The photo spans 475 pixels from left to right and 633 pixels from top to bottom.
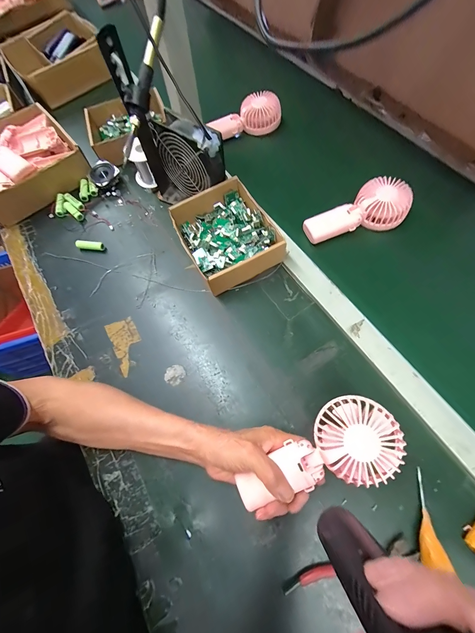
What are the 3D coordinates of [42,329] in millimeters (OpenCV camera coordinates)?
(-323, 21, 437)

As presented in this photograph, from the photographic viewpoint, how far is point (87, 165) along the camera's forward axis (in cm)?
53.9

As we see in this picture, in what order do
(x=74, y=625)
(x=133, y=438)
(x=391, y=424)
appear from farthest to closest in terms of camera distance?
(x=74, y=625)
(x=133, y=438)
(x=391, y=424)

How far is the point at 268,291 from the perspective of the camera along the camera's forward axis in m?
0.43

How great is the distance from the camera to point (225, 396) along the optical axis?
1.237 feet

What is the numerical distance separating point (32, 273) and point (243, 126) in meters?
0.52

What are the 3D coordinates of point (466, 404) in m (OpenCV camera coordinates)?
(0.540, 0.208, 0.624)

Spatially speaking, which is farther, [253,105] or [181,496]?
[253,105]

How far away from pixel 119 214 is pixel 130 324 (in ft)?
0.80

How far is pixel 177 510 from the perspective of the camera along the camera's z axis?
32.9 centimetres

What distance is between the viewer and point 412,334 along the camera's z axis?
0.72 metres

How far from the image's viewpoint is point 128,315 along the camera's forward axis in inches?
17.07

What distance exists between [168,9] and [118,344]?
0.46m

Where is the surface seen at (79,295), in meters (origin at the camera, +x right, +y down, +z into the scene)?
(-0.269, -0.035, 0.450)

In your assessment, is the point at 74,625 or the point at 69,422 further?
the point at 74,625

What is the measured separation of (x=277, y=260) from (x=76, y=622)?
733 millimetres

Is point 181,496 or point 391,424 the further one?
point 181,496

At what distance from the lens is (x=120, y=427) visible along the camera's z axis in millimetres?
323

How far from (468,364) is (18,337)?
128.4 centimetres

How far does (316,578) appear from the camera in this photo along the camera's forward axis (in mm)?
289

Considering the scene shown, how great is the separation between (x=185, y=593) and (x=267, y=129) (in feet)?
2.55

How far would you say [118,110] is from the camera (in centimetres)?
57.0

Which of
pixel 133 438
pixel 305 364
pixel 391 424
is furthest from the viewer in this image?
pixel 305 364
